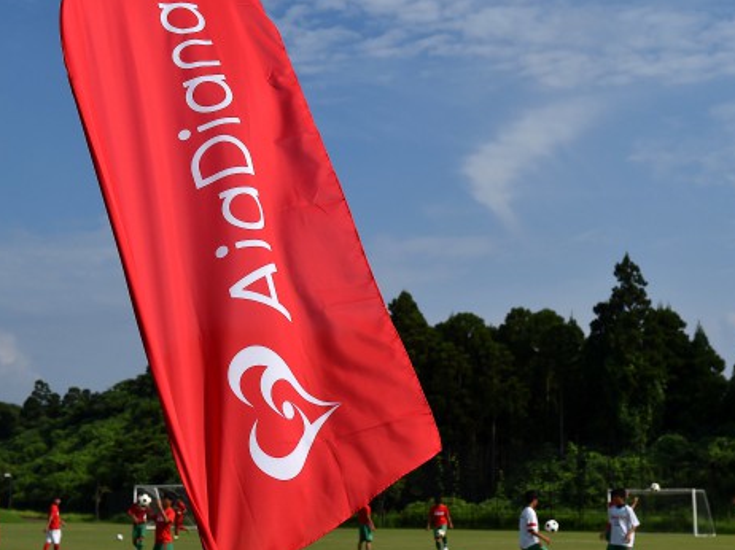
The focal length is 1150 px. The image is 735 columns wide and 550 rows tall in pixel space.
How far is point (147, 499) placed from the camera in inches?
1027

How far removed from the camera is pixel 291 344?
17.8 feet

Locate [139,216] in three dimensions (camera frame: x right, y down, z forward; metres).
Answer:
(-1.01, -0.26, 5.09)

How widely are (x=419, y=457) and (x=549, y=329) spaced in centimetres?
7286

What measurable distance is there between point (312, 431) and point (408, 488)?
2580 inches

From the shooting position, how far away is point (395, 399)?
5.61 m

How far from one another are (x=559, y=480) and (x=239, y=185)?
6215cm

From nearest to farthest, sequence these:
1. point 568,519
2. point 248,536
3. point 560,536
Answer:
point 248,536 → point 560,536 → point 568,519

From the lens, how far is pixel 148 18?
5.67 metres

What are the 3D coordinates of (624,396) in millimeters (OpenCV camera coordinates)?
(14820, 7020, 66907)

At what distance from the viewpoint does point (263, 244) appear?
215 inches

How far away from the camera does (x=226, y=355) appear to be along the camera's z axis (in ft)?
17.0

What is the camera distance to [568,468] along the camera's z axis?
65836 millimetres

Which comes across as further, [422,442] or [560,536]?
[560,536]

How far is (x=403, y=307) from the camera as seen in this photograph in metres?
75.3

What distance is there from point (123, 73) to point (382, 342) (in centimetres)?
179

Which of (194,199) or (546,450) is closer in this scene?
(194,199)

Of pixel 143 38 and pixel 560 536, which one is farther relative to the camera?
pixel 560 536

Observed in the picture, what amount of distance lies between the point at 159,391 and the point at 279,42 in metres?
2.31

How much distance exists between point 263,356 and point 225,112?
1258 millimetres

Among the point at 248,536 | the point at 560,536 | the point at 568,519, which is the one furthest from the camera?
the point at 568,519

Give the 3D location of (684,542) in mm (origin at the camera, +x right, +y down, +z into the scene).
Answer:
(11395, 9626, 41725)

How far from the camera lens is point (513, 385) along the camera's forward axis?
73.5 meters
